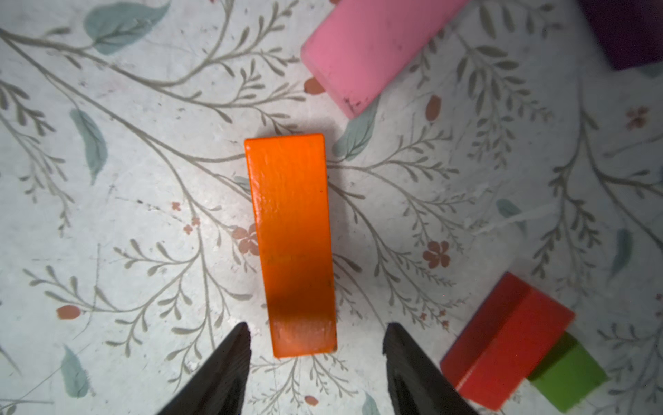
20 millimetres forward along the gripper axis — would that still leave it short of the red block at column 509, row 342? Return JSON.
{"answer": false}
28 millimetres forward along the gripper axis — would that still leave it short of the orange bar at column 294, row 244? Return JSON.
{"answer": false}
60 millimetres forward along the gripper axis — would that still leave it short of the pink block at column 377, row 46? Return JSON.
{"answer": false}
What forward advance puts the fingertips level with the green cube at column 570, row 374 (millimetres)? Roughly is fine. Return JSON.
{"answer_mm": 5}
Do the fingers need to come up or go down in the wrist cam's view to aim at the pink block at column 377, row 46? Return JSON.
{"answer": "up"}
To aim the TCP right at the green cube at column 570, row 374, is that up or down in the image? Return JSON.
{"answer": "down"}
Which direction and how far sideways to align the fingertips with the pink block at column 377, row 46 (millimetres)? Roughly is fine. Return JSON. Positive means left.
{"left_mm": -18}
